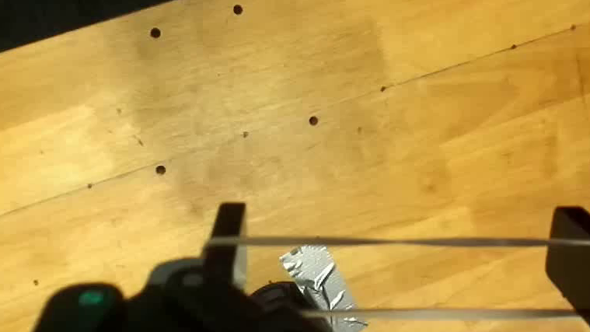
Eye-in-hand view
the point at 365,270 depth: 628mm
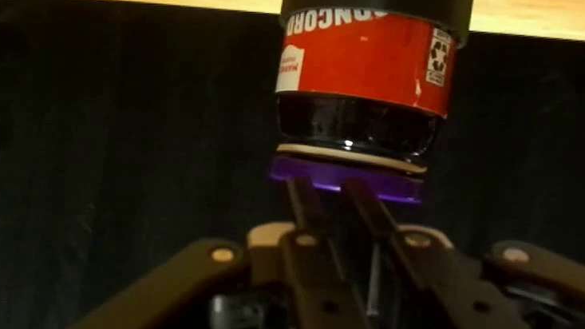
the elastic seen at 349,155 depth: 230mm
